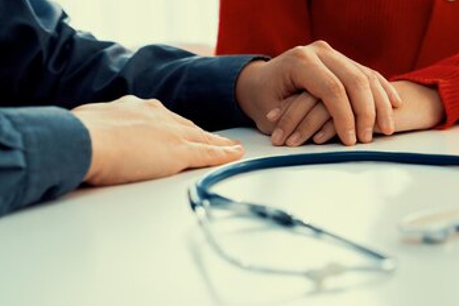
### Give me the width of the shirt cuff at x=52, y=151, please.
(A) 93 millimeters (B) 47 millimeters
A

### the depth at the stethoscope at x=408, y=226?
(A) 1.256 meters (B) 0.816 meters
A

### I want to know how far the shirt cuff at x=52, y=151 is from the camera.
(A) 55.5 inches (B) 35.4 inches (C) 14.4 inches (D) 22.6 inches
A

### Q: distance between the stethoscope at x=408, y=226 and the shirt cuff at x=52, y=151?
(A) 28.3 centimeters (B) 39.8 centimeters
B

